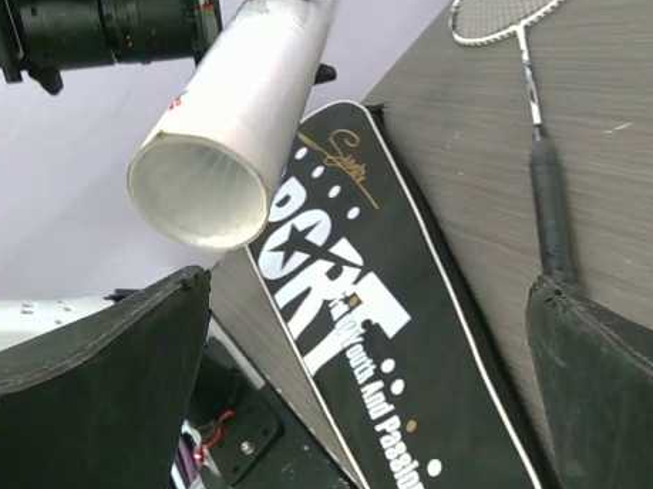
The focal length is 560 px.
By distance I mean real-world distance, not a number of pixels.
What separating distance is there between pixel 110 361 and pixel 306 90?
0.247m

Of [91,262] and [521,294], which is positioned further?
[91,262]

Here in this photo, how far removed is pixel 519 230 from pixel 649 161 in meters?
0.117

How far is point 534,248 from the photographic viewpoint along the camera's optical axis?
44.9 cm

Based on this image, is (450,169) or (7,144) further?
(7,144)

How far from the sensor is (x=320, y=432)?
0.478 meters

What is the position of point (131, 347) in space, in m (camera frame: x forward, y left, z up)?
(0.108, 0.036, -0.019)

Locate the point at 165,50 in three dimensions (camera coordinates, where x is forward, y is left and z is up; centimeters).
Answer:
(38.1, 10.9, 13.2)

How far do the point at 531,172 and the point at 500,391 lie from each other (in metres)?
0.207

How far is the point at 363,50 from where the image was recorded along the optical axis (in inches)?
35.14

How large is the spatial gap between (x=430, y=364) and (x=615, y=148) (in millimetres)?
244

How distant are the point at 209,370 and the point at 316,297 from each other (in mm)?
123

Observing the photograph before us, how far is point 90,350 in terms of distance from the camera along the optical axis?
95 millimetres

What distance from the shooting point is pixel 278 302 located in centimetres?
60.9

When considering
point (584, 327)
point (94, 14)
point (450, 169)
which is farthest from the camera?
point (450, 169)

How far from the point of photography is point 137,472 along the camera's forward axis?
0.112 meters

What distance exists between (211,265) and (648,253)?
63.4 centimetres

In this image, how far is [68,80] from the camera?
71.1cm

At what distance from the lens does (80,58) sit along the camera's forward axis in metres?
0.379

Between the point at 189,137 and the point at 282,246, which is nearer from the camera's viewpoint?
the point at 189,137

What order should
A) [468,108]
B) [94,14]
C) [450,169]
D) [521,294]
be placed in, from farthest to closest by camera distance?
[468,108], [450,169], [521,294], [94,14]

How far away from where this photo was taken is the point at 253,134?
0.258 m

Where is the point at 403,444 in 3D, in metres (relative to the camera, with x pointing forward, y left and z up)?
(0.399, -0.055, -0.142)
